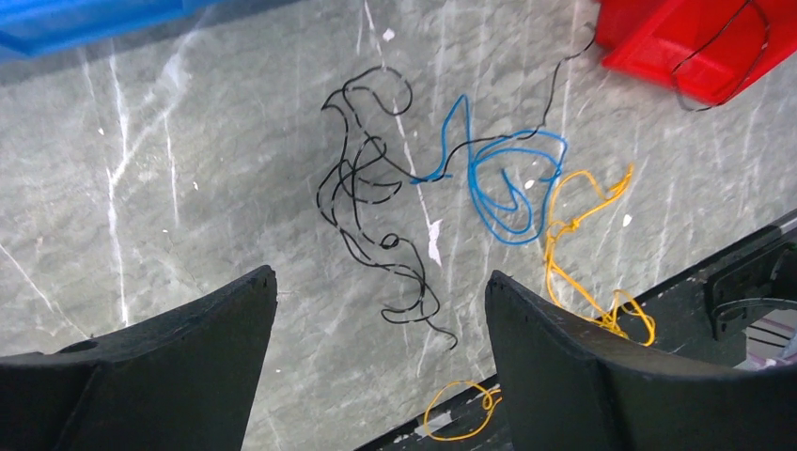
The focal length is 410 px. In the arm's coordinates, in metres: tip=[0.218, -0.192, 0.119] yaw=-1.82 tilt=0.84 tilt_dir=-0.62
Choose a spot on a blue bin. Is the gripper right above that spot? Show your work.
Blue bin: pixel (45, 25)
Going straight down, the gripper lands at: (321, 235)
Offset right in the picture ≈ -0.114 m
Offset up in the picture ≈ 0.093 m
Picture right, in the arm's axes = (cos(yaw), sin(yaw)) = (cos(-1.82), sin(-1.82)) = (-0.247, -0.969)
Picture up, in the arm's axes = (-sin(yaw), cos(yaw)) = (0.969, -0.247)
Move = offset right × picture right + offset up × picture up = -0.114 × (-0.247, -0.969) + 0.093 × (0.969, -0.247) = (0.118, 0.087) m
Goal = tip + move = (0.218, -0.192) + (0.118, 0.087) = (0.336, -0.105) m
Length of the move = √(0.118² + 0.087²) = 0.147 m
Lined up (within 0.02 m)? 0.147 ≥ 0.02, so no
